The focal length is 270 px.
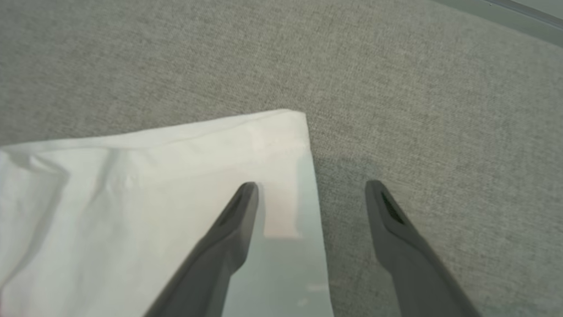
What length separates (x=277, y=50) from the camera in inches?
5.39

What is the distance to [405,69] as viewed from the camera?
0.440 ft

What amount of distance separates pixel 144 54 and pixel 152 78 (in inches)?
0.55

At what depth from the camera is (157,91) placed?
0.432 feet

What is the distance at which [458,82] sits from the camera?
0.434 ft

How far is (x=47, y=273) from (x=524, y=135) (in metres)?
0.229

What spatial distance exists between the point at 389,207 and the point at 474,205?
0.201 feet

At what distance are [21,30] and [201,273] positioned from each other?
0.531 ft

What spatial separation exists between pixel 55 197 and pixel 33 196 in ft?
0.033

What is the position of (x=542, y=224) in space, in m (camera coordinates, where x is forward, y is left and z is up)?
(0.118, -0.126, -0.032)

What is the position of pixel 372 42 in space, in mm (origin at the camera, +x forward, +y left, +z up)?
(139, -47, 60)

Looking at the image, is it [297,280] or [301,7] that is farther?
[301,7]

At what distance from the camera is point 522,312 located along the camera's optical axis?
0.111 meters

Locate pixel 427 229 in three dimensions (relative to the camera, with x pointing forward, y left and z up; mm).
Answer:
(117, -66, -32)

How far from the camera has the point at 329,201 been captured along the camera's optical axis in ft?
0.396

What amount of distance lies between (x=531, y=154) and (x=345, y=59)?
10.4 cm

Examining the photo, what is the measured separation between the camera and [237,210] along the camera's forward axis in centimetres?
9.1

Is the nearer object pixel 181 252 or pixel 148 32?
pixel 181 252

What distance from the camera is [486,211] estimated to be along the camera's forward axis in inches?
4.69

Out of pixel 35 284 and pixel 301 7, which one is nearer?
pixel 35 284

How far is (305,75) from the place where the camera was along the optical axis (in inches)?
5.26
